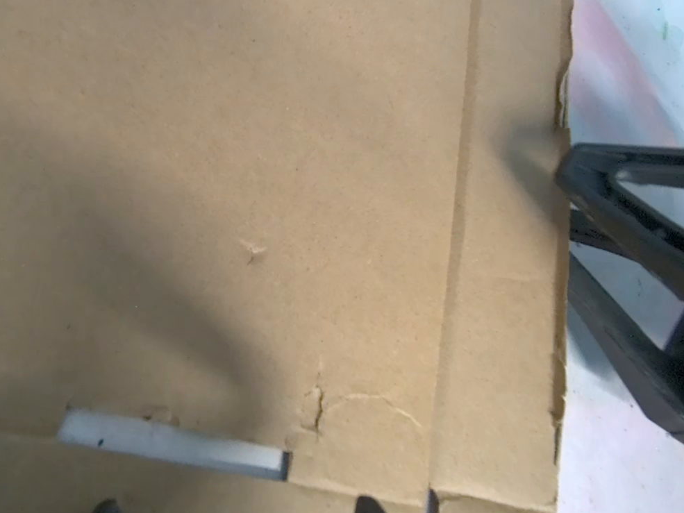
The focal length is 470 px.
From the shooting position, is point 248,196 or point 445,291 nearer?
point 248,196

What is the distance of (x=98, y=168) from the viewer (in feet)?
0.329

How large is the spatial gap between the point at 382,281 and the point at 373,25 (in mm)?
83

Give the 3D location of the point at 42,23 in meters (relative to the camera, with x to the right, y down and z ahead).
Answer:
(-0.070, -0.051, 0.096)

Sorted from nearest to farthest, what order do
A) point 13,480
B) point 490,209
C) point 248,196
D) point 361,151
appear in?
point 13,480 → point 248,196 → point 361,151 → point 490,209

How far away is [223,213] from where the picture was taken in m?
0.120

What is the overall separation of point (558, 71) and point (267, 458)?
7.80 inches

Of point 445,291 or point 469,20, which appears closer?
point 445,291

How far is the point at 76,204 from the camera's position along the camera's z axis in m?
0.096

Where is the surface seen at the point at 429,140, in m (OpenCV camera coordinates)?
(0.028, -0.038, 0.175)

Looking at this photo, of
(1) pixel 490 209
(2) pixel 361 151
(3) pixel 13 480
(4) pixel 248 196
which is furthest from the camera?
(1) pixel 490 209

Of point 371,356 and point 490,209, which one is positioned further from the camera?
point 490,209

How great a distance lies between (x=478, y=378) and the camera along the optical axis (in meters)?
0.171

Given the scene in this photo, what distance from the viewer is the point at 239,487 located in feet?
0.371

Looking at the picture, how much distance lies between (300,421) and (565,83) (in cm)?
18.5

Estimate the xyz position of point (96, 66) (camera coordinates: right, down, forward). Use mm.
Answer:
(-60, -43, 103)

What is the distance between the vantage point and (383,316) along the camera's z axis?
151 mm

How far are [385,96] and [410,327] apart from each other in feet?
0.236

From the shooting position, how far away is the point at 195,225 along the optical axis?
0.114 m

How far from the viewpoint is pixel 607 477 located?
219 millimetres

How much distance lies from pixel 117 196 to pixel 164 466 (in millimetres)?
60

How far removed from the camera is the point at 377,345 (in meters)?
0.148

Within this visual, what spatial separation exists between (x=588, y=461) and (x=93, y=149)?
0.212 meters
